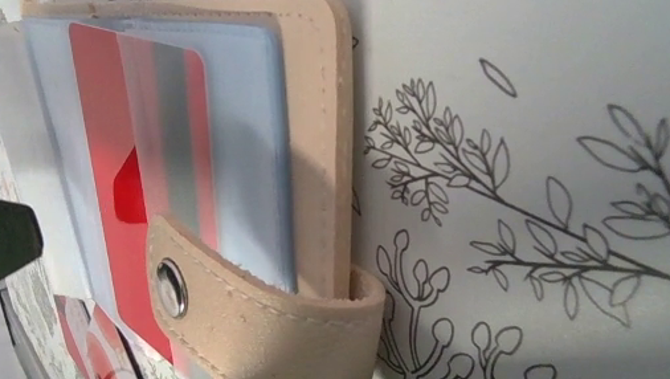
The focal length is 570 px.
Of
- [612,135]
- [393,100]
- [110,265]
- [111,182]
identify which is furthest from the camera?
[110,265]

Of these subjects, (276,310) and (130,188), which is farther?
(130,188)

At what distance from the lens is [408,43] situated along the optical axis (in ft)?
0.238

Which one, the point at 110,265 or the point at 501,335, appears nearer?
the point at 501,335

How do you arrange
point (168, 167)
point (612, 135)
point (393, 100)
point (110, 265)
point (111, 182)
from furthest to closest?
point (110, 265) → point (111, 182) → point (168, 167) → point (393, 100) → point (612, 135)

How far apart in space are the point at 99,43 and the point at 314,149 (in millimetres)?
76

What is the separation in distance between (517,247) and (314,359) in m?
0.031

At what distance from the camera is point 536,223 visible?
6.4cm

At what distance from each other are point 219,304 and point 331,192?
0.023 m

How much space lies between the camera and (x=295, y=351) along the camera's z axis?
7.7 centimetres

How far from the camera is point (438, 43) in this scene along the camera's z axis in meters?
0.069

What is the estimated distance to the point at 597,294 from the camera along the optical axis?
6.0 centimetres

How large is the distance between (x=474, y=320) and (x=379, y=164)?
0.082 feet

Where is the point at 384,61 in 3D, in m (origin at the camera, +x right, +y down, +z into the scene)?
(0.006, -0.017, 0.076)

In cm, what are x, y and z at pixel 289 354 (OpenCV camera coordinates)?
(-0.6, 2.3, 7.7)

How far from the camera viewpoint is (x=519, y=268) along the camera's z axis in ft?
0.221

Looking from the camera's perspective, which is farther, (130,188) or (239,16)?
(130,188)

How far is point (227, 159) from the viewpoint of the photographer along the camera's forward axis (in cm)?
10.0

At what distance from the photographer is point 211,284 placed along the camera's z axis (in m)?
0.081

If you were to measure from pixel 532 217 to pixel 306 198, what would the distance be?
0.036 m

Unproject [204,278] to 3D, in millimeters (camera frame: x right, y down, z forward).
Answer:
(-19, 13, 83)

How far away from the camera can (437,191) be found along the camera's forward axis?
0.075 m

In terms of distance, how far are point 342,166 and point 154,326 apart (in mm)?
99
